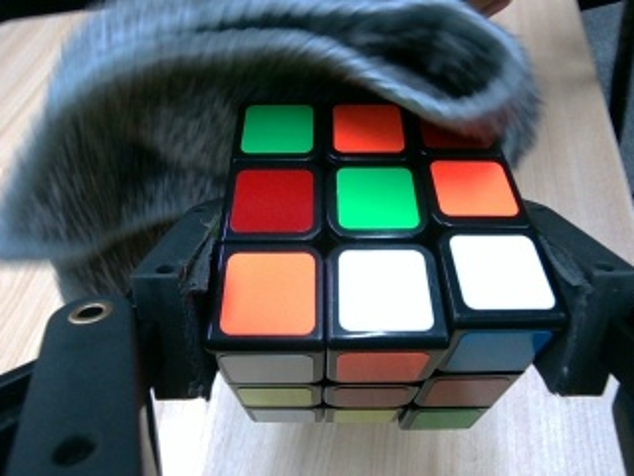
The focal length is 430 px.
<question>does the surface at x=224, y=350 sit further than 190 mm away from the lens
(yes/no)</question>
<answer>no</answer>
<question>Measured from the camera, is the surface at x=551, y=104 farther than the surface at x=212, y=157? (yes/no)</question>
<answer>yes</answer>
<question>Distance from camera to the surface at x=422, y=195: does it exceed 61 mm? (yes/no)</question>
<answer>yes</answer>
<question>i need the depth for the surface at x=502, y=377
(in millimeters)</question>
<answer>88 mm</answer>
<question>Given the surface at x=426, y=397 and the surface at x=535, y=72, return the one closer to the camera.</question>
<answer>the surface at x=426, y=397</answer>
